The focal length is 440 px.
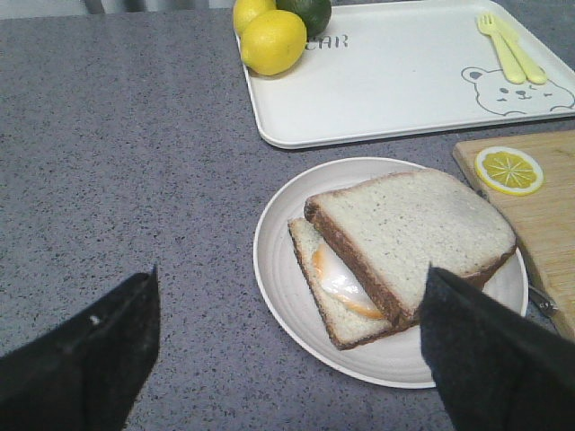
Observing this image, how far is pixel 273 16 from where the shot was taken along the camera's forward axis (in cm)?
48.5

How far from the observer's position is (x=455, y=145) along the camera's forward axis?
0.45 m

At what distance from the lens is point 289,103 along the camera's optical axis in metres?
0.48

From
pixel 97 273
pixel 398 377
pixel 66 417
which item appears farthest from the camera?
pixel 97 273

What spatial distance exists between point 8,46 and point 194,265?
1.369ft

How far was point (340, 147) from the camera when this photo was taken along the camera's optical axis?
44.2 cm

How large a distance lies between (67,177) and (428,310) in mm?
386

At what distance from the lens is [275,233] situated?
0.36m

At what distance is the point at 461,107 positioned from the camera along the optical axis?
19.12 inches

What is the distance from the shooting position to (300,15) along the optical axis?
529 mm

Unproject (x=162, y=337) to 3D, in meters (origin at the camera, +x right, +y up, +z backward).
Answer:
(-0.087, -0.098, -0.307)

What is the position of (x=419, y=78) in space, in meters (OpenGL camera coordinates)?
(0.154, 0.138, -0.520)

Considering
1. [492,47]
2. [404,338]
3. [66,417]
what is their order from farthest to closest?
[492,47] > [404,338] > [66,417]

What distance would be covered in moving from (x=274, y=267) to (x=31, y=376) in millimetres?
276

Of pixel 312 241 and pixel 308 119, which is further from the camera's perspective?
pixel 308 119

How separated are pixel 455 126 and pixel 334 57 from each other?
17.6cm

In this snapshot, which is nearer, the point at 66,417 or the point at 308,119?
the point at 66,417

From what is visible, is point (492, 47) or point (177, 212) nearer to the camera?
point (177, 212)

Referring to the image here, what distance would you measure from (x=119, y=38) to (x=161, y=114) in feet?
0.57

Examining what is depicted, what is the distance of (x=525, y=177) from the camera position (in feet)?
1.29

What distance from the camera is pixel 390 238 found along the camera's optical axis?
1.000 feet

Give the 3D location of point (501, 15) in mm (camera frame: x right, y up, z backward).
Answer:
(294, 247, -611)

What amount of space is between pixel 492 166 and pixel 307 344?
24.0 cm
